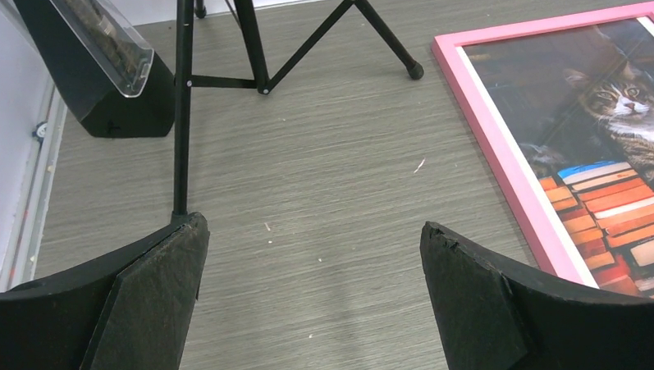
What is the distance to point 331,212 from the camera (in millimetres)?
385

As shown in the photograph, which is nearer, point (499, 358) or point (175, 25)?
point (499, 358)

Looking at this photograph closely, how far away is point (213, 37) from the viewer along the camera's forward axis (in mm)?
527

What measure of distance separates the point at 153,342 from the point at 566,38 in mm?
609

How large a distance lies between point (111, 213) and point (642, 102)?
64.9cm

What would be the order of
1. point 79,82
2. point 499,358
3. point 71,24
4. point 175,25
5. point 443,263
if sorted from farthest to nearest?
point 175,25, point 79,82, point 71,24, point 443,263, point 499,358

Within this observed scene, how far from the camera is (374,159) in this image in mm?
418

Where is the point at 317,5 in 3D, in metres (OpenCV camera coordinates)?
(-0.016, -0.285, 0.560)

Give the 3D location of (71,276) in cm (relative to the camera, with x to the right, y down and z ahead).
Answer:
(-6.2, 2.2, 8.5)

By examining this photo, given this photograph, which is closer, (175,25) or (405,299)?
(405,299)

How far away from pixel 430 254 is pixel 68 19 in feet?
1.232

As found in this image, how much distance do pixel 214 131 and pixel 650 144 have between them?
51.5 centimetres

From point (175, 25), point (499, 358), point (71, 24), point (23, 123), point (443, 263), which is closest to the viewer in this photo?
point (499, 358)

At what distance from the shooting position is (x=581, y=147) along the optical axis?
411 mm

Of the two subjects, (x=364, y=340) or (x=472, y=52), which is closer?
(x=364, y=340)

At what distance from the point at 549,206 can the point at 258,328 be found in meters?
0.323

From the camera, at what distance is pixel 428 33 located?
0.522 metres

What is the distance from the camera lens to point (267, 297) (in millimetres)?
344

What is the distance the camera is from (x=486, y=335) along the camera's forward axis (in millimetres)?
93

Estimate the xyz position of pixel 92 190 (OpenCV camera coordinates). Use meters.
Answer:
(-0.272, 0.007, 0.405)

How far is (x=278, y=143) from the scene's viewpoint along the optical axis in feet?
1.413

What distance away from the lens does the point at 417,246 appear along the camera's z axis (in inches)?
14.42

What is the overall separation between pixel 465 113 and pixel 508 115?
0.049 m
